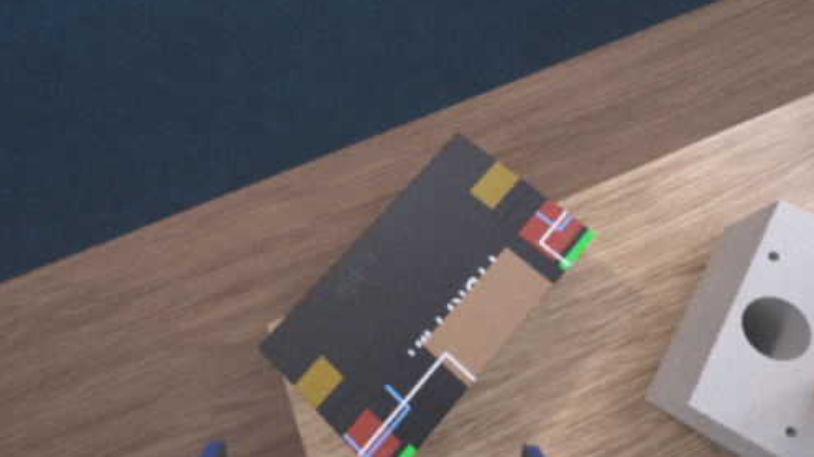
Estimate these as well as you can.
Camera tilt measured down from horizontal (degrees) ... 74°
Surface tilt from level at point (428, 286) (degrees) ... 0°
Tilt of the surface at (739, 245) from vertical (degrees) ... 0°
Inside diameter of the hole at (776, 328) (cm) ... 3.2 cm
